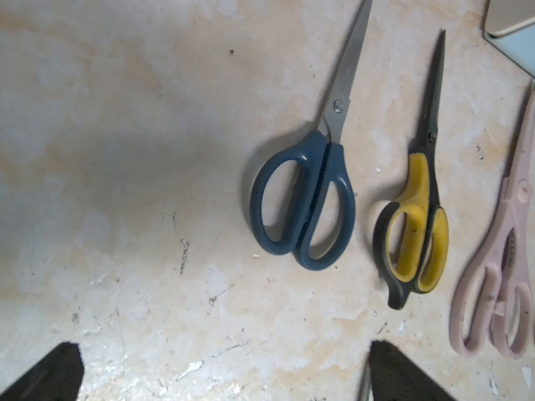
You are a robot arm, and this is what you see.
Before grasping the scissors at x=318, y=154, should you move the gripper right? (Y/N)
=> Y.
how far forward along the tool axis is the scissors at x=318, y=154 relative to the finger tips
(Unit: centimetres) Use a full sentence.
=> Counting only the direction the gripper points, the scissors at x=318, y=154 is ahead of the jaw tips by 9.6 cm.
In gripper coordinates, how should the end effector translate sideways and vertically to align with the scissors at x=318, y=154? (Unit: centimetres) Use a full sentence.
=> In the end effector's frame, pointing the fingers straight at the scissors at x=318, y=154 calls for a shift of 4.7 cm right and 2.6 cm up.
